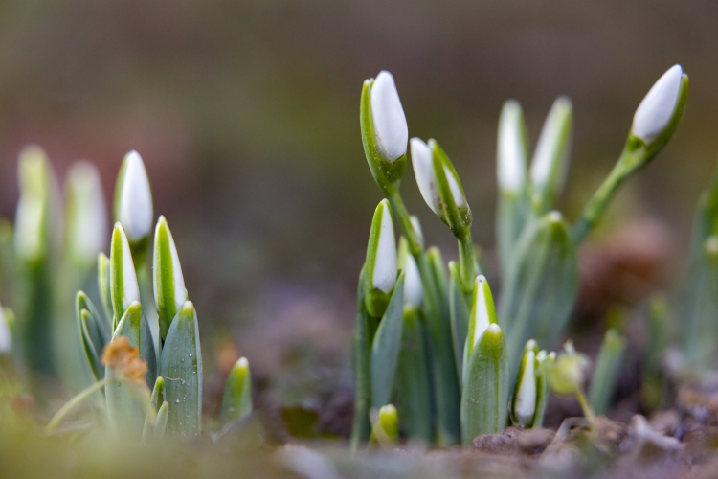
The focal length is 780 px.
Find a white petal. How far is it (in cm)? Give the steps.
Location: (550, 146)
Endpoints: (541, 188), (561, 97)
Span in pixels = sqrt((561 - 541)^2 + (188 - 97)^2) = 93 px
True span: about 2.5 cm
Distance from the camera = focal length * true span / span in pixels = 780 * 2.5 / 93 = 21.0 cm
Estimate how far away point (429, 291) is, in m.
0.173
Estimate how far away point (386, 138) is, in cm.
15.6
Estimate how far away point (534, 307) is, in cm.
18.6
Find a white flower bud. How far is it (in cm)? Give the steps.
Location: (385, 252)
Endpoints: (384, 291), (386, 200)
Span in pixels = sqrt((386 - 384)^2 + (291 - 200)^2) = 91 px
True span: about 1.9 cm
Distance from the camera = focal length * true span / span in pixels = 780 * 1.9 / 91 = 16.3 cm
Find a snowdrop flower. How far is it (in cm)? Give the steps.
Location: (167, 276)
Endpoints: (162, 216), (166, 335)
Span in pixels = sqrt((166 - 162)^2 + (335 - 216)^2) = 119 px
True span: about 2.3 cm
Distance from the camera = focal length * true span / span in pixels = 780 * 2.3 / 119 = 15.1 cm
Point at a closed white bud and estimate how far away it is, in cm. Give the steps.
Location: (85, 213)
Endpoints: (83, 161), (87, 264)
Span in pixels = sqrt((87 - 83)^2 + (264 - 161)^2) = 103 px
True span: about 2.7 cm
Distance from the camera = focal length * true span / span in pixels = 780 * 2.7 / 103 = 20.4 cm
